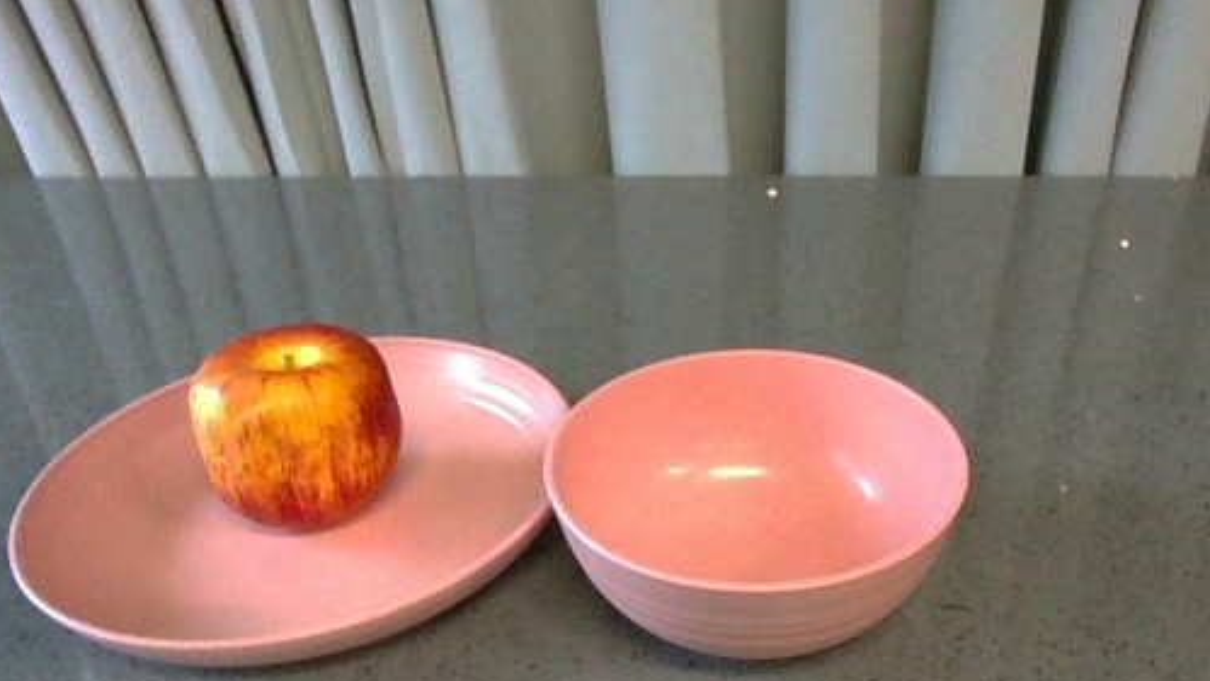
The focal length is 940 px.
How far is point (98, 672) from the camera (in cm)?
30.6
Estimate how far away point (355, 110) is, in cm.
68.2
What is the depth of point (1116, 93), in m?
0.66
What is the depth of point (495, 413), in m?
0.41
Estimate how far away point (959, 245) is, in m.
0.60
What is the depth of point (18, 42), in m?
0.65
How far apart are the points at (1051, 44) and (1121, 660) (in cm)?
53.9
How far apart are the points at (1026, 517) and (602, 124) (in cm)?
49.0
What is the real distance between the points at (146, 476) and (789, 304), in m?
0.33
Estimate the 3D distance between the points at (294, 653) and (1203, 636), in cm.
29.7
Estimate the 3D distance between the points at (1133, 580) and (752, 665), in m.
0.14
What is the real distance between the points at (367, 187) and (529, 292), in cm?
24.8
